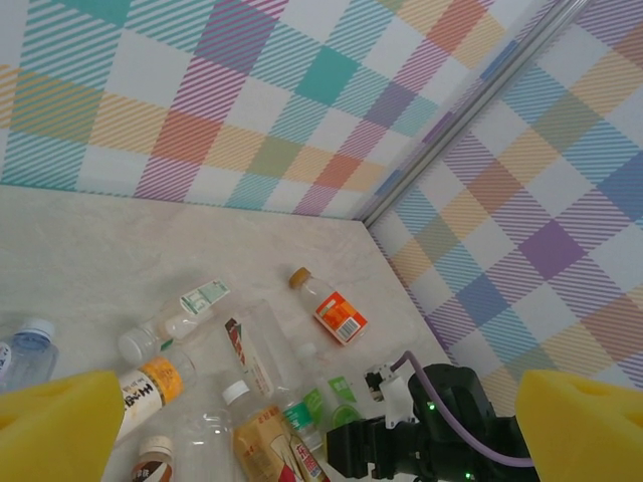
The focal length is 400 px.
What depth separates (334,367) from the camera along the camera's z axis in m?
0.647

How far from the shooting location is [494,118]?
84.7 cm

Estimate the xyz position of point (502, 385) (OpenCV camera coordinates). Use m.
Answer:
(0.390, 0.298, 0.817)

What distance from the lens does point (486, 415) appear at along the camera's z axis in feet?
1.309

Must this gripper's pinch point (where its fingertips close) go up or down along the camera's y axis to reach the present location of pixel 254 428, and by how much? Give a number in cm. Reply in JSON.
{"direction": "down", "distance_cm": 17.2}

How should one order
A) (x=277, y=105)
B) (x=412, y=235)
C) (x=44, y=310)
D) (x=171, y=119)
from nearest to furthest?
(x=44, y=310) < (x=171, y=119) < (x=277, y=105) < (x=412, y=235)

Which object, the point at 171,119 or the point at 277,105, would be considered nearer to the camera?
the point at 171,119

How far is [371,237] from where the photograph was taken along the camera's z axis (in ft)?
3.337

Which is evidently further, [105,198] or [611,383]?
[611,383]

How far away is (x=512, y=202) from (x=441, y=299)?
26.9cm

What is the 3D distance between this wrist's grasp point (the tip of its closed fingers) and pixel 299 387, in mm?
450

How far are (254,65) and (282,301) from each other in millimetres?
376

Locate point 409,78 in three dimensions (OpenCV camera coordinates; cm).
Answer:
(17.4, -30.4, 73.0)

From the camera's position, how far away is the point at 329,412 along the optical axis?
51.6 centimetres

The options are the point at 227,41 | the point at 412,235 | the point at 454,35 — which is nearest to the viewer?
the point at 227,41

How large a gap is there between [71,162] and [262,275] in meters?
0.337

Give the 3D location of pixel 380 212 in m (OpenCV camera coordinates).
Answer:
(0.169, -0.078, 1.034)

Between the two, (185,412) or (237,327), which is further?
(237,327)

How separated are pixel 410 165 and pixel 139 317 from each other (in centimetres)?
70.2

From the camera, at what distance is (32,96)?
1.540 ft

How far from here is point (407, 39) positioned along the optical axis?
654 millimetres

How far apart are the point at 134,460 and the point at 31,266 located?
26.0cm

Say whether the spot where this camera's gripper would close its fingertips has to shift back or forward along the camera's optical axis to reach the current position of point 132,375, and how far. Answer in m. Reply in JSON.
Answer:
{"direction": "forward", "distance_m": 0.313}

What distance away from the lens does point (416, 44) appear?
672mm

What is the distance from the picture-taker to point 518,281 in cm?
80.3

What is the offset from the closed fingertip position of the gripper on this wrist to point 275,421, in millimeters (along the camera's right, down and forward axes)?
(-47, 170, 357)

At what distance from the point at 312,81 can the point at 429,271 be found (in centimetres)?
53.3
